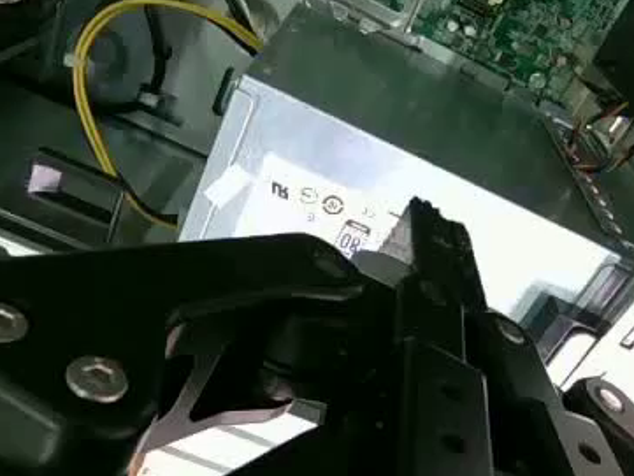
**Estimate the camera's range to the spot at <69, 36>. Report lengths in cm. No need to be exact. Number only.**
36

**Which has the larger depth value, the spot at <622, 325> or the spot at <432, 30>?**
spot at <432, 30>

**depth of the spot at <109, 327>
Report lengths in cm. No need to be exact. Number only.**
8

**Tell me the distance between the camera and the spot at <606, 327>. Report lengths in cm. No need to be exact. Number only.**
22

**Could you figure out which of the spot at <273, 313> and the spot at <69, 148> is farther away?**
spot at <69, 148>

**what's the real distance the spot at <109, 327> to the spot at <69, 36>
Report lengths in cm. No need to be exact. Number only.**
32

